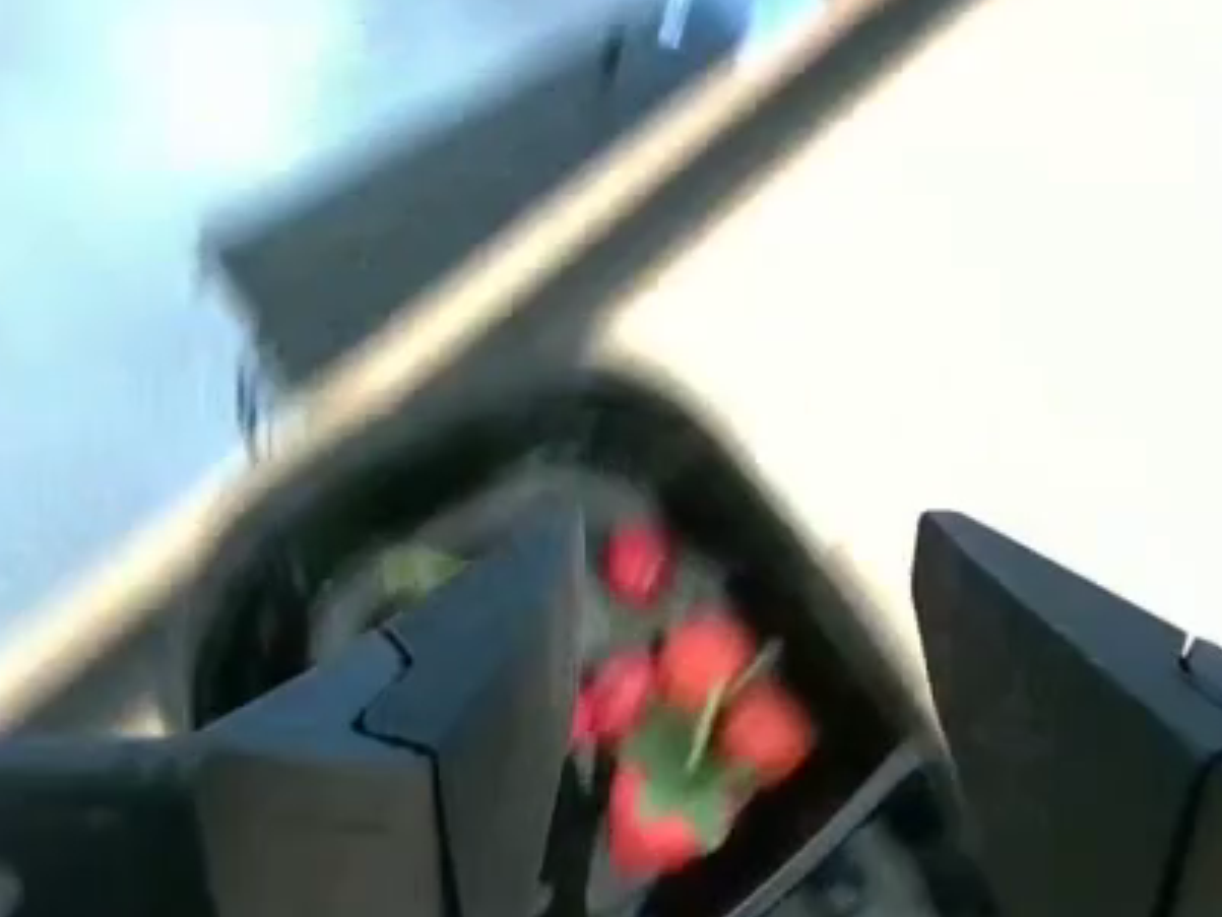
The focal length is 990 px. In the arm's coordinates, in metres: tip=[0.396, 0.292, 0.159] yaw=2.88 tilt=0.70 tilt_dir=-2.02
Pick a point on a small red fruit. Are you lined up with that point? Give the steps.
Small red fruit: pixel (763, 726)
Going straight down, the gripper lands at: (619, 659)
Error right in the image ≈ 0.031 m
Error up in the image ≈ -0.016 m
Image right, in the arm's axes = (cos(yaw), sin(yaw)) = (cos(2.88), sin(2.88)) = (-0.966, 0.259)
Image up, in the arm's axes = (-sin(yaw), cos(yaw)) = (-0.259, -0.966)
Move = error right · image right + error up · image up = 0.031 · (-0.966, 0.259) + (-0.016) · (-0.259, -0.966) = (-0.026, 0.023) m
New position = tip + move = (0.396, 0.292) + (-0.026, 0.023) = (0.370, 0.315) m
Distance to move = √((-0.026)² + 0.023²) = 0.035 m
Lined up (within 0.02 m)? 0.035 ≥ 0.02, so no
